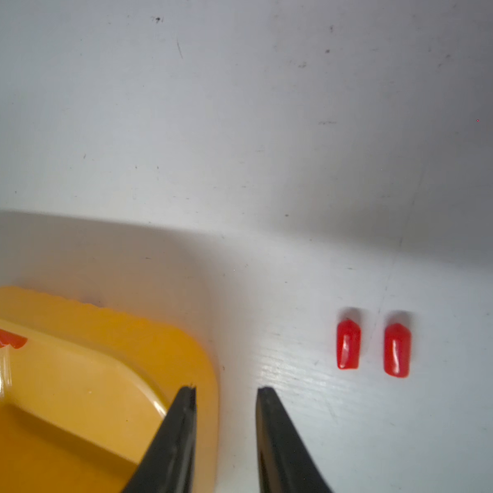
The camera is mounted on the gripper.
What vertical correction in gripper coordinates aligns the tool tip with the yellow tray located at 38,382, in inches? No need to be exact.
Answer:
It's 5 inches down.
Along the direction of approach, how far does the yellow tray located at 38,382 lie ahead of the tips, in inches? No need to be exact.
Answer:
Still 4 inches.
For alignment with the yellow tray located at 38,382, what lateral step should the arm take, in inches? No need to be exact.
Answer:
Around 6 inches to the left.
